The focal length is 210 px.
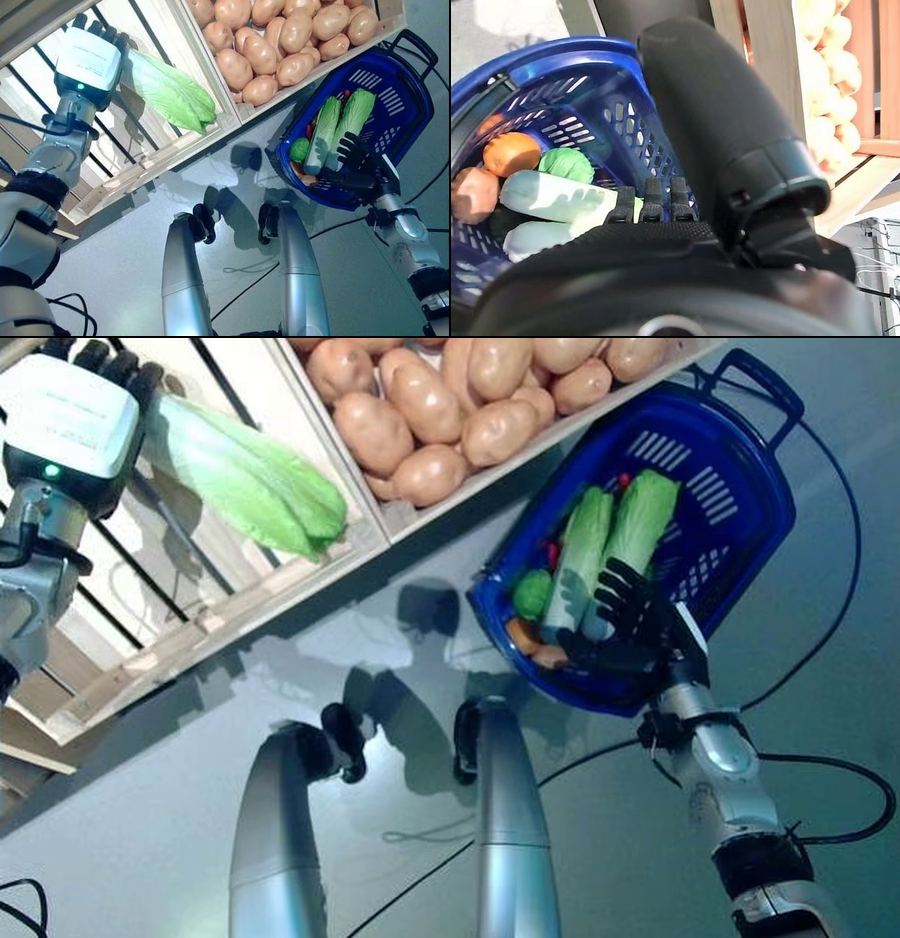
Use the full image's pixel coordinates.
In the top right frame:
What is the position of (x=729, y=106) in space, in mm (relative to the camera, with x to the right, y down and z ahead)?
(16, -17, 62)

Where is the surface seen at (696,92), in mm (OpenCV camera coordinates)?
(7, -23, 66)

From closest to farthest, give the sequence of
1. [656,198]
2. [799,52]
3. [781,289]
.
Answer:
1. [781,289]
2. [656,198]
3. [799,52]

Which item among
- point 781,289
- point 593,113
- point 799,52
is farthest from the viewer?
point 593,113

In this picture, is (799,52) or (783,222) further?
(799,52)

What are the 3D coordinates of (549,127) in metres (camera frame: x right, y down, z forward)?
(-0.224, -0.068, 0.389)

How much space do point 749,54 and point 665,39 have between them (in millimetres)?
257

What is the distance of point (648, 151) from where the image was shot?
0.361 meters

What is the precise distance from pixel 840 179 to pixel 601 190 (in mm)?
456

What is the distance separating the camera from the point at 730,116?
60 millimetres

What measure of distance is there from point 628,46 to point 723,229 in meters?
0.248

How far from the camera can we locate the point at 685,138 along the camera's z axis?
6.8cm

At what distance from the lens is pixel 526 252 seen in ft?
0.979

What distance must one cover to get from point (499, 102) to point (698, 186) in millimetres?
169

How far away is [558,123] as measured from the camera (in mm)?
374

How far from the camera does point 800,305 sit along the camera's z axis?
46 millimetres

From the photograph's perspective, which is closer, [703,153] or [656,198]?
[703,153]

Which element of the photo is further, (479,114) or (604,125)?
(604,125)

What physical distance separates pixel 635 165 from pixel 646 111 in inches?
5.46

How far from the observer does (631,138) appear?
0.354m

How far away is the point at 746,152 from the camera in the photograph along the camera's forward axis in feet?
0.182

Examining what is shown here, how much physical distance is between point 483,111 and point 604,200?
0.814 feet

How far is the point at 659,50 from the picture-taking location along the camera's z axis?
0.256ft
